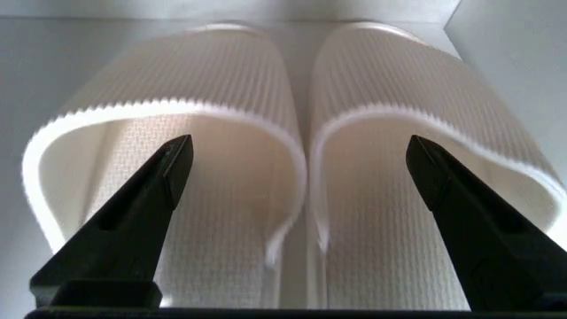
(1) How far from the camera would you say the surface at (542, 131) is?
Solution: 17.8 centimetres
